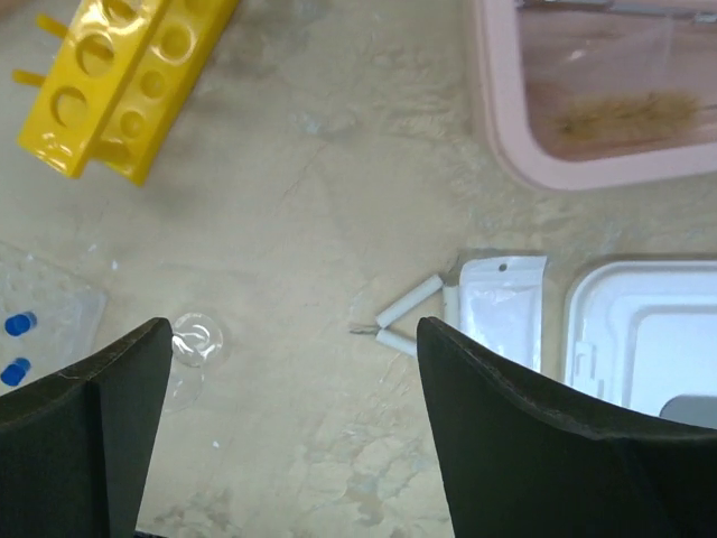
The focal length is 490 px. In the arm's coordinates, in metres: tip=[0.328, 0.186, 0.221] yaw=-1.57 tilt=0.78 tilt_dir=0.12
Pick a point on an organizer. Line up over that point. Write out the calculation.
Organizer: at (512, 95)
Where the gripper would land: (330, 261)
Error right in the picture: about 0.080 m
Error up in the picture: about 0.081 m
Picture right, in the arm's axes = (cos(yaw), sin(yaw)) = (cos(-1.57), sin(-1.57)) = (0.001, -1.000)
Picture up, in the arm's axes = (-sin(yaw), cos(yaw)) = (1.000, 0.001)
Move = error right * picture right + error up * picture up = 0.080 * (0.001, -1.000) + 0.081 * (1.000, 0.001) = (0.081, -0.080) m
Goal = tip + move = (0.328, 0.186) + (0.081, -0.080) = (0.409, 0.106) m
Length of the move = sqrt(0.081^2 + (-0.080)^2) = 0.114 m
Lined up before moving (within 0.02 m)? 0.114 >= 0.02, so no
